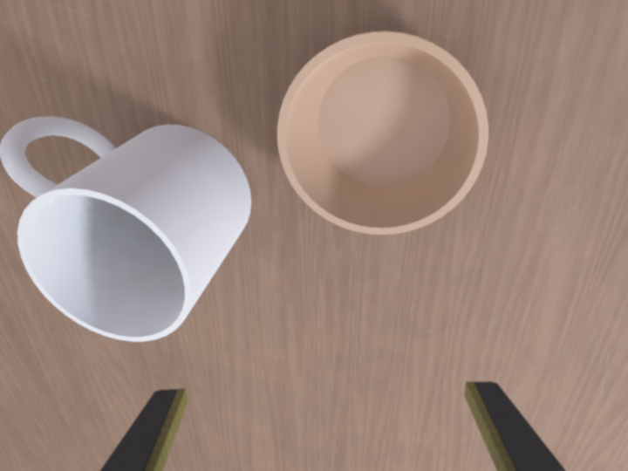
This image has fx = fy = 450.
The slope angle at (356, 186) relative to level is 55°.
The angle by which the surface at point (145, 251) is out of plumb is 0°.
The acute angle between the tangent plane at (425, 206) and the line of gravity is 11°.
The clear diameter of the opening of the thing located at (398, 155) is 9.0 centimetres.
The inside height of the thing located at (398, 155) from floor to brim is 3.0 centimetres.
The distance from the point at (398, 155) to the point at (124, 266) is 17.5 centimetres.
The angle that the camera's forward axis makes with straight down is 33°.
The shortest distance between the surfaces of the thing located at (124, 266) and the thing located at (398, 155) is 3.9 centimetres.
